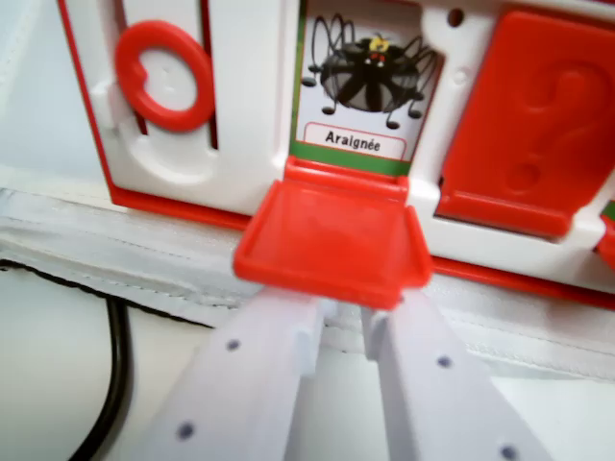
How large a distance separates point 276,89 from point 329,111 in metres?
0.012

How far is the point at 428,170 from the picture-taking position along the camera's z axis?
0.219 feet

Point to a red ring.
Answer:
(163, 75)

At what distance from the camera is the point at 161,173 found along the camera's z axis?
3.04 inches

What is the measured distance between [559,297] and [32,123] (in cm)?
14.8

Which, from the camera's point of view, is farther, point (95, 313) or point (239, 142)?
point (95, 313)

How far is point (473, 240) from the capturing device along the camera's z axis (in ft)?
0.237

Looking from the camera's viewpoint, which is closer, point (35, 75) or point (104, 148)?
point (104, 148)

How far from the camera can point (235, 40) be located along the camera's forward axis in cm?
5.8

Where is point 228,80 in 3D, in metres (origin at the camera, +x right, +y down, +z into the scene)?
(-0.015, -0.026, 0.063)

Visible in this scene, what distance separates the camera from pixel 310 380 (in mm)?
94

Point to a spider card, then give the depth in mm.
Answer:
(370, 83), 64 mm

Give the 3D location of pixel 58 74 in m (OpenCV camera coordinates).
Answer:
(-0.075, -0.043, 0.099)

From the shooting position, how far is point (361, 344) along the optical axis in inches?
3.53

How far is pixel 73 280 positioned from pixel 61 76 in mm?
61

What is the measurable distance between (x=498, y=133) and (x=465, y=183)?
0.035 ft

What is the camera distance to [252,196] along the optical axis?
0.251 ft

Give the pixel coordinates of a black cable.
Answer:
(115, 374)

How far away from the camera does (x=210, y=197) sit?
0.258 feet
